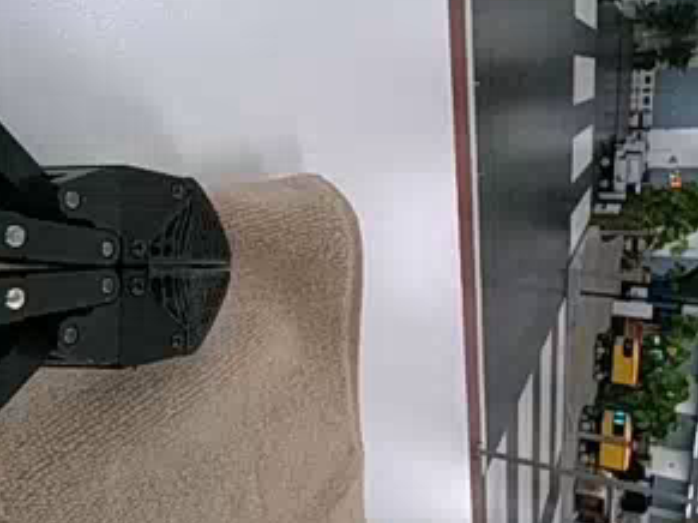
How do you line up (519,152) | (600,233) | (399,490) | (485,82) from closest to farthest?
(399,490), (485,82), (519,152), (600,233)

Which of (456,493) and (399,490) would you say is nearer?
(399,490)

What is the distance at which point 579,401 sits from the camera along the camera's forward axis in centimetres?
794.8

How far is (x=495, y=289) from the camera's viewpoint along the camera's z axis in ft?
12.331

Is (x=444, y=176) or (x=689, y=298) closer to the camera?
(x=444, y=176)

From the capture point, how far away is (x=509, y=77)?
3690mm

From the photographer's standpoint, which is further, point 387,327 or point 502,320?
point 502,320

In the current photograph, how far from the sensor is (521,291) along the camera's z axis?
4.406 meters

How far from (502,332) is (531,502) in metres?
2.465

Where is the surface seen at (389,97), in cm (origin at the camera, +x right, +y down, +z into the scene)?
(2.9, -11.2, 35.5)

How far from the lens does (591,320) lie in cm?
815.8

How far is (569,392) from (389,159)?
759.3 cm

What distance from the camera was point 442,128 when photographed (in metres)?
0.426

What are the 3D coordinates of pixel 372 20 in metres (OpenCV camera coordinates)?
(0.016, -0.155, 0.334)

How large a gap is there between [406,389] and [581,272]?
22.909ft

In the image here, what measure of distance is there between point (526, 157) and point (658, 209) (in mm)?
5359

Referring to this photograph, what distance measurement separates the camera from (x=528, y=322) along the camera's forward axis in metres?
4.695

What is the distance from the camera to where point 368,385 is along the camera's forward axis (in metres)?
0.362

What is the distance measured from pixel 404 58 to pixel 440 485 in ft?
1.262

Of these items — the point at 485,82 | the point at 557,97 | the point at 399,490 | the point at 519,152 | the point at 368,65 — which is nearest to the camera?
the point at 368,65

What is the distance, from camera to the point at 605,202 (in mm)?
8546

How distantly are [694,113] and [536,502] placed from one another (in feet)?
36.242

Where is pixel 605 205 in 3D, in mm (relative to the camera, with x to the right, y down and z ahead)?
(4433, -977, 8552)
